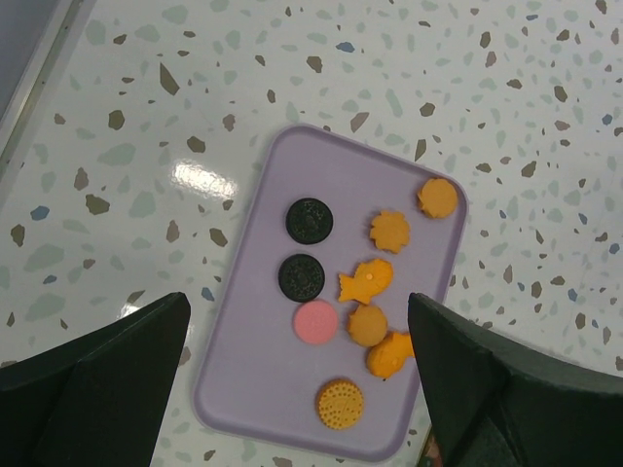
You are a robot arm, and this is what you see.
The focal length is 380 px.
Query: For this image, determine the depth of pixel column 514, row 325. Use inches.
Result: 16.8
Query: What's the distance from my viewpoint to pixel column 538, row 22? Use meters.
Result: 0.442
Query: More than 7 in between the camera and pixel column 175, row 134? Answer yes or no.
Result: yes
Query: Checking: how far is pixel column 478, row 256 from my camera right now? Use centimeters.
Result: 42.0
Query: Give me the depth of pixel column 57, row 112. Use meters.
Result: 0.343
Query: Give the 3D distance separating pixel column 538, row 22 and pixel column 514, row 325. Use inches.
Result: 14.0
